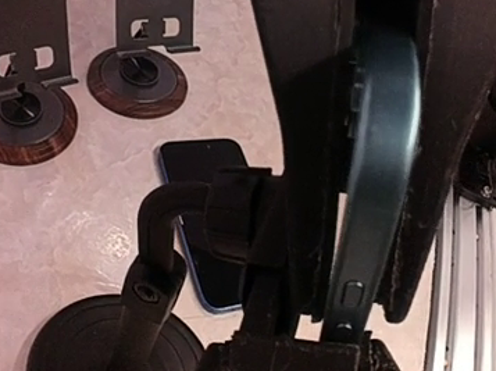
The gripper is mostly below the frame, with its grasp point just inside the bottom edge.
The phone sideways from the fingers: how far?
For the phone: 8.1 cm left.
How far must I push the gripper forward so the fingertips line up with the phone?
I'd say 27.0 cm.
